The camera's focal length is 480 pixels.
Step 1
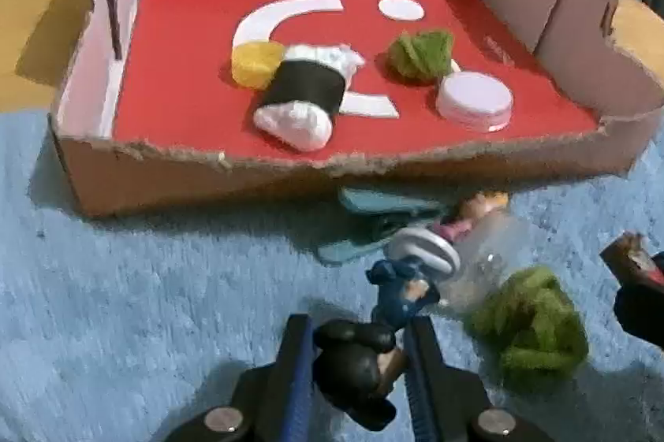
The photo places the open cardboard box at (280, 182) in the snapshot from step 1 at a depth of 16.0 centimetres.
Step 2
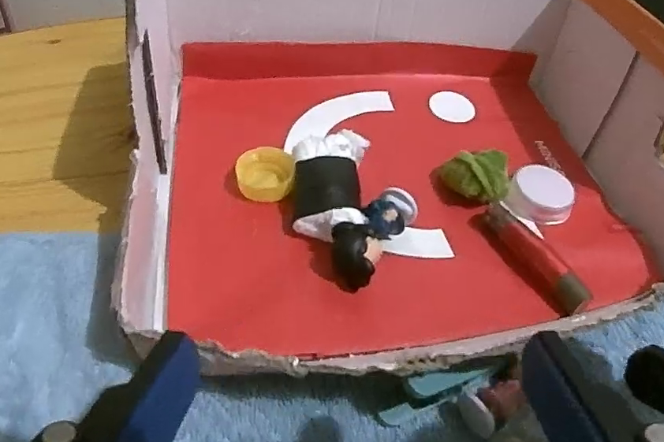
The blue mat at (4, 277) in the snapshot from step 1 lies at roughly 14.3 centimetres from the camera.
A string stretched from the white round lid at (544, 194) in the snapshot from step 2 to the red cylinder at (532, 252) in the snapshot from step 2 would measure 4.5 centimetres.
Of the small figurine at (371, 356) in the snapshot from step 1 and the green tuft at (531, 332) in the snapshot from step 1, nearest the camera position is the small figurine.
